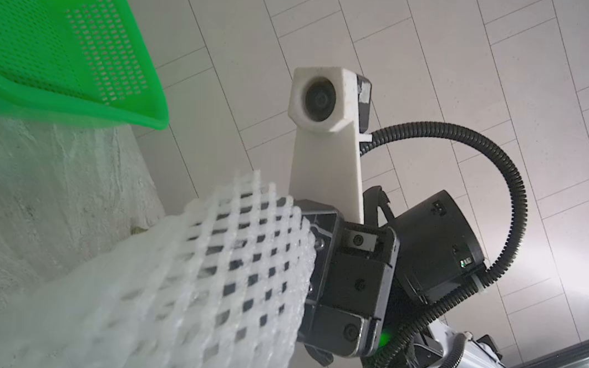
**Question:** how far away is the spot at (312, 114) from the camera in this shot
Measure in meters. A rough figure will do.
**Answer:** 0.20 meters

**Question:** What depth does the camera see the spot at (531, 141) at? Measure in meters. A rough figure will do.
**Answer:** 0.66 meters

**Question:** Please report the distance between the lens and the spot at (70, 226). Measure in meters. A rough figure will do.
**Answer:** 0.42 meters

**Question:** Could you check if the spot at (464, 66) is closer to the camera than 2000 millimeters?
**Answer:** Yes

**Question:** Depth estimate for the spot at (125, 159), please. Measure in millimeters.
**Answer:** 602 millimeters

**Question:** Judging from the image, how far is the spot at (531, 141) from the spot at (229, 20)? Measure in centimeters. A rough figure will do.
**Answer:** 59 centimeters

